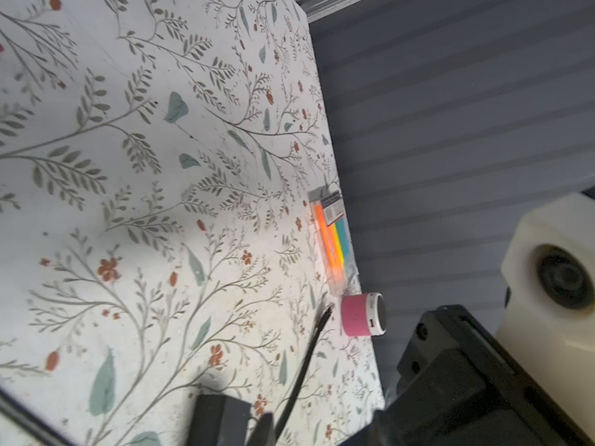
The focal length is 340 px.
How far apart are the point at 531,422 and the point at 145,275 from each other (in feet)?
0.707

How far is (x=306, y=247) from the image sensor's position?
454 millimetres

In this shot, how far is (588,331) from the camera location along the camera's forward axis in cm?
8.5

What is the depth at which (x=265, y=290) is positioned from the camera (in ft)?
1.145

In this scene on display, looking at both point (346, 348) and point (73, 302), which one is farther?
point (346, 348)

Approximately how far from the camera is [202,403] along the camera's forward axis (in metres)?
0.241

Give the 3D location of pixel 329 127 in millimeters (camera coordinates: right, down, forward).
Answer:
(64, -170, 664)

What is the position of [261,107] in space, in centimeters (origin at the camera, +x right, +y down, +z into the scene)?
(-4.0, -12.5, 40.7)

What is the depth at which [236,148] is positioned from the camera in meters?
0.344

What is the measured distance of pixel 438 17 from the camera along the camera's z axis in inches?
22.11

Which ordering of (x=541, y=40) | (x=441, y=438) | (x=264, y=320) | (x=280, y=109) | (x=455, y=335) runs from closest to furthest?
(x=441, y=438), (x=455, y=335), (x=264, y=320), (x=280, y=109), (x=541, y=40)

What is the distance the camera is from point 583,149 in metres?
0.503

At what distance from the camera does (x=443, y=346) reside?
150 mm

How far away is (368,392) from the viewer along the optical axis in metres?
0.580

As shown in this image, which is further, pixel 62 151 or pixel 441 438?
pixel 62 151

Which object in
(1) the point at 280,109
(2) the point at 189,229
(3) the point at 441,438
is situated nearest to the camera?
(3) the point at 441,438

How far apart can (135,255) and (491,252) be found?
56.9 centimetres

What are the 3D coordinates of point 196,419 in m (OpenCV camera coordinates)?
(-0.069, 0.127, 0.236)

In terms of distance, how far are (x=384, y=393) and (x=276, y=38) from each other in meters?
0.643

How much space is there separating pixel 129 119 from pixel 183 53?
3.65 inches

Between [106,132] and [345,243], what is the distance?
0.389 m

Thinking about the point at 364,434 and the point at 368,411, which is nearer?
the point at 364,434

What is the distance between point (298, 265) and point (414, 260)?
0.309 meters
